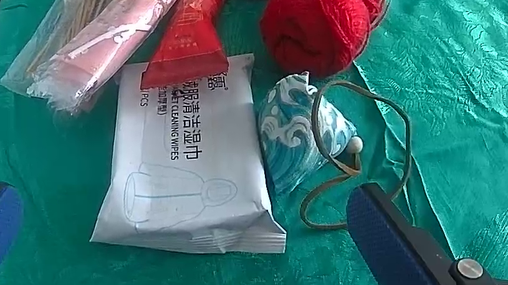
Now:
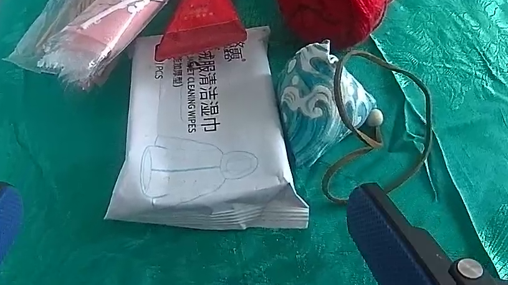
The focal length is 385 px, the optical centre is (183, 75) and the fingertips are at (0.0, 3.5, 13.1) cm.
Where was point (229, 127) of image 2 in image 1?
[210, 155]
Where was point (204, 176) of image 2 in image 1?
[185, 202]
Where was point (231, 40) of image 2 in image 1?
[214, 70]
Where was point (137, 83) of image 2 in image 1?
[123, 111]
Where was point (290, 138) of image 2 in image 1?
[269, 166]
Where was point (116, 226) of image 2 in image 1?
[102, 248]
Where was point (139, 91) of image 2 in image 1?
[124, 119]
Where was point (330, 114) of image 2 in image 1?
[308, 143]
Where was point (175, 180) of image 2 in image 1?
[157, 206]
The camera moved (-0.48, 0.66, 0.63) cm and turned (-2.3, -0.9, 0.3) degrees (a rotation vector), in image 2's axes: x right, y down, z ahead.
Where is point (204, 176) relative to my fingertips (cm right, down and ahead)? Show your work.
In image 1: (185, 202)
Lens distortion: small
With the camera's turn undone = (185, 202) rotated by (2.3, 0.9, -0.3) degrees = (192, 185)
Shift in x = 192 - 204 = -12 px
Pixels from centre = 192 - 183 = 9 px
Depth = (focal length * move right - pixels from centre * move ahead) / shift = (385 * (-0.48) - 9 * 0.63) / (-12) = (-184.8 - 5.67) / (-12) = -190.47 / (-12) = 15.9 cm
Right of the camera = (x - centre x) * depth / focal length = (204 - 183) * 15.9 / 385 = 0.9 cm
Down from the camera = (y - centre y) * depth / focal length = (176 - 75) * 15.9 / 385 = 4.2 cm
Offset = (right, down, depth) - fingertips = (0.9, 4.2, 15.9) - (0.0, 3.5, 13.1) = (0.9, 0.7, 2.8) cm
Between the fingers? no
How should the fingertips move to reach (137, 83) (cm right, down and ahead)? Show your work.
In image 1: (123, 111)
Lens distortion: small
With the camera's turn undone = (123, 111) rotated by (2.3, 0.9, -0.3) degrees = (129, 96)
Shift in y = 96 - 83 = 13 px
Pixels from centre = 96 - 75 = 21 px
Depth = (focal length * move down - pixels from centre * move ahead) / shift = (385 * 0.66 - 21 * 0.63) / 13 = (254.1 - 13.23) / 13 = 240.87 / 13 = 18.5 cm
Right of the camera = (x - centre x) * depth / focal length = (137 - 183) * 18.5 / 385 = -2.2 cm
Down from the camera = (y - centre y) * depth / focal length = (83 - 75) * 18.5 / 385 = 0.4 cm
Offset = (right, down, depth) - fingertips = (-2.2, 0.4, 18.5) - (0.0, 3.5, 13.1) = (-2.2, -3.1, 5.4) cm
Between the fingers? no
